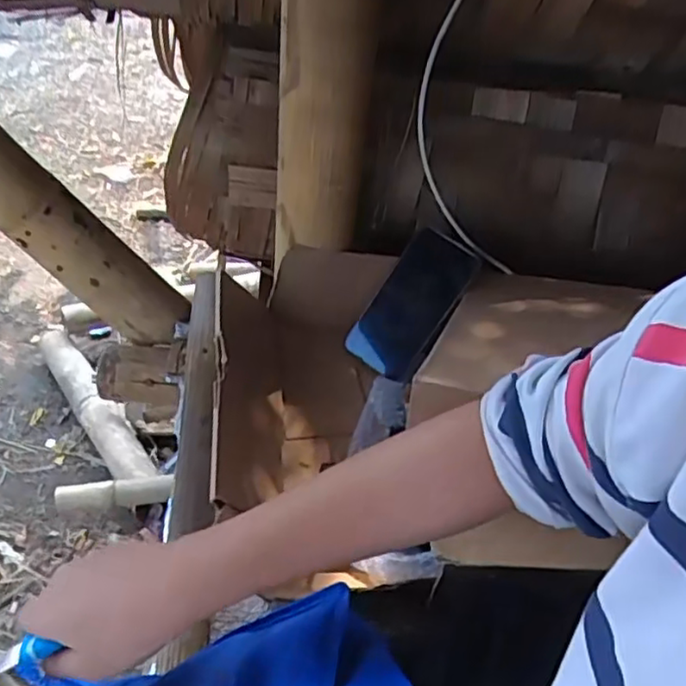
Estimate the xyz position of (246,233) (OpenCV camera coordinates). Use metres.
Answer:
(-0.117, -0.132, 0.802)

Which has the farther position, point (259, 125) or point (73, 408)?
point (73, 408)

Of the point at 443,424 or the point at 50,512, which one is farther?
the point at 50,512

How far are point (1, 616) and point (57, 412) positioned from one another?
46.1 centimetres

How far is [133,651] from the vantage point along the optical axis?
0.379 metres

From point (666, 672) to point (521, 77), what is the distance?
63.1 centimetres

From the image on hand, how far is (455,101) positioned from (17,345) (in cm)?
124.9

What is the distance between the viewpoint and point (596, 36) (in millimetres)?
694

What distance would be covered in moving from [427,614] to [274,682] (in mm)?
169

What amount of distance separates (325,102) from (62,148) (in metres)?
1.751

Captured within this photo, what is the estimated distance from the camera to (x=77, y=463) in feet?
4.505

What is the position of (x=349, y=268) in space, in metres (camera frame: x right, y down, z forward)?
(0.006, -0.077, 0.696)

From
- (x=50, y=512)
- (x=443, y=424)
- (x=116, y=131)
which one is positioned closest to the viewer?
(x=443, y=424)

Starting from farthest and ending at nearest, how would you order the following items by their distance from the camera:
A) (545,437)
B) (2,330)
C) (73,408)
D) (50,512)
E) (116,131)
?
(116,131) > (2,330) > (73,408) > (50,512) > (545,437)

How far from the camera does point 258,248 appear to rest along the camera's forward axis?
2.714ft

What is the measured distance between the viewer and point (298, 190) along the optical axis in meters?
0.624

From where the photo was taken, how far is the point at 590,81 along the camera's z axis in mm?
749

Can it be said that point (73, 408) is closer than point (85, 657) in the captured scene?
No

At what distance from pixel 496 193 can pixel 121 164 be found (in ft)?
5.310

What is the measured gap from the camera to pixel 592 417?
316mm

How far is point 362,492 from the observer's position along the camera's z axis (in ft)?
1.320

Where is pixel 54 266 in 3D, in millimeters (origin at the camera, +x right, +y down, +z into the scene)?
(-292, -78, 670)

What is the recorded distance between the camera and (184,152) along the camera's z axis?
2.354 feet
